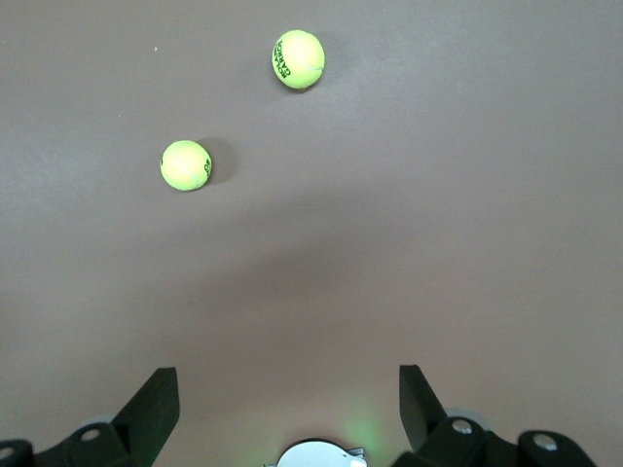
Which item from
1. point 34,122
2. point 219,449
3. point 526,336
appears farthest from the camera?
point 219,449

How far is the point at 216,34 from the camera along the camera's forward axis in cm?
51.0

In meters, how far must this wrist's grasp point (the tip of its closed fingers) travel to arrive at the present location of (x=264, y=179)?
0.425

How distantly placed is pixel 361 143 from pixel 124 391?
586mm

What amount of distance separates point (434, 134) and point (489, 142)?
0.263 ft

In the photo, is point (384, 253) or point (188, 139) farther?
point (384, 253)

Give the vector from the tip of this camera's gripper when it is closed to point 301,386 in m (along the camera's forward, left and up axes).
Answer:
(0.486, 0.011, -0.203)

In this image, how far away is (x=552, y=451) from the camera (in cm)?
9.1

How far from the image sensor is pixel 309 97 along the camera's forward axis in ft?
1.735

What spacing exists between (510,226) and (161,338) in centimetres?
59.0

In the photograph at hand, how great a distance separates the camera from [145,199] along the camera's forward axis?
570 millimetres

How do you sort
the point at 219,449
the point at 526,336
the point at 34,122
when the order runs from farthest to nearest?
the point at 219,449, the point at 526,336, the point at 34,122

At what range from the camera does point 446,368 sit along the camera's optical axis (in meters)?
0.636

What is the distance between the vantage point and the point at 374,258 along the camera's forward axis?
587mm

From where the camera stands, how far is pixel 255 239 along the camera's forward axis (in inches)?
22.97

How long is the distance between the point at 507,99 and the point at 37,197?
710mm

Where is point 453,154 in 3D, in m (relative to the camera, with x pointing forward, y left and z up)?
(0.545, -0.202, 0.117)

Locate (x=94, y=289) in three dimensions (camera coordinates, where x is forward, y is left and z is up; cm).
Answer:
(61.0, 35.7, -8.9)

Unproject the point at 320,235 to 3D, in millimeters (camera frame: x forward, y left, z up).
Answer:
(580, -10, -1)

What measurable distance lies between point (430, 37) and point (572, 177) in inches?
11.49

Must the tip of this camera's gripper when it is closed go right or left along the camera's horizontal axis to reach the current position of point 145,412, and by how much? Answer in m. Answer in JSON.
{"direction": "left", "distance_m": 0.043}

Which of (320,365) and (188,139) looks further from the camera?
(320,365)

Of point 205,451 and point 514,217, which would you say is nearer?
point 514,217

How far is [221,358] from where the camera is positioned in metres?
0.638

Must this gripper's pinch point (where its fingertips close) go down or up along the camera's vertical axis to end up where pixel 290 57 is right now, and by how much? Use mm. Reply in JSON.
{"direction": "up", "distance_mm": 278}

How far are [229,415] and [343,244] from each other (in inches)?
14.78

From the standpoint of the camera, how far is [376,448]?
2.233ft
